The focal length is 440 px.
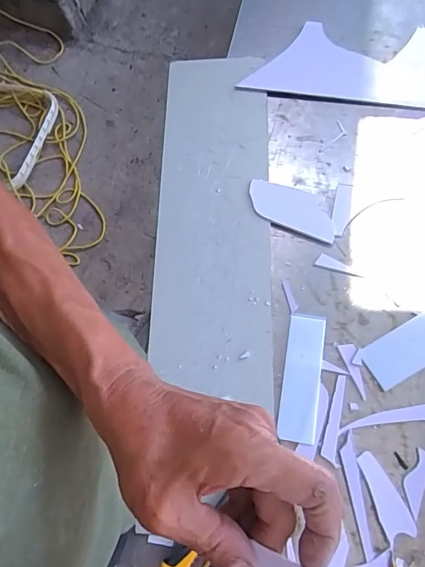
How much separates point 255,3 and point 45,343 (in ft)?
2.638

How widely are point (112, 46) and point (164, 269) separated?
1.454 m

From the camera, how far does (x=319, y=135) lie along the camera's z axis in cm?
58.1

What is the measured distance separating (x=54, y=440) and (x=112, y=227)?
3.902 feet

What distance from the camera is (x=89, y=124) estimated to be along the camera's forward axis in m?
1.558

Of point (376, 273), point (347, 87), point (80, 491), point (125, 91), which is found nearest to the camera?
point (80, 491)

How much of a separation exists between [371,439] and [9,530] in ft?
1.153

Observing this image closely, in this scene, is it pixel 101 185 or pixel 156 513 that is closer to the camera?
pixel 156 513

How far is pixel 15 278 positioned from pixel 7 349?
48 mm

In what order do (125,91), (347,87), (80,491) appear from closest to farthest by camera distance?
(80,491)
(347,87)
(125,91)

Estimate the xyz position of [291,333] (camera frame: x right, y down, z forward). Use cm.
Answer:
(8.8, 5.6, 49.2)

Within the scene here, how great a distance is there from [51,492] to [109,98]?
1.577m

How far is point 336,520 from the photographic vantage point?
0.214m

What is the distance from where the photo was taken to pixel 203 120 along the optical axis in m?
0.600

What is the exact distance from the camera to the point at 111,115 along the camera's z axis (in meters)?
1.555

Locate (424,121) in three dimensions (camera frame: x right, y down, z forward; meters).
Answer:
(0.283, -0.215, 0.590)

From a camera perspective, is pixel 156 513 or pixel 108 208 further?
pixel 108 208

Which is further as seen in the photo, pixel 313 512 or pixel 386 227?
pixel 386 227

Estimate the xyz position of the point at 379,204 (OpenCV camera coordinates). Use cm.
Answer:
(21.0, -9.9, 55.4)

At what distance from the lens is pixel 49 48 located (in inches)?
64.67

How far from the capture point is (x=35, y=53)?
5.453ft

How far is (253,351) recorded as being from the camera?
1.594ft

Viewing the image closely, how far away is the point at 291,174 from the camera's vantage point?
1.860 feet
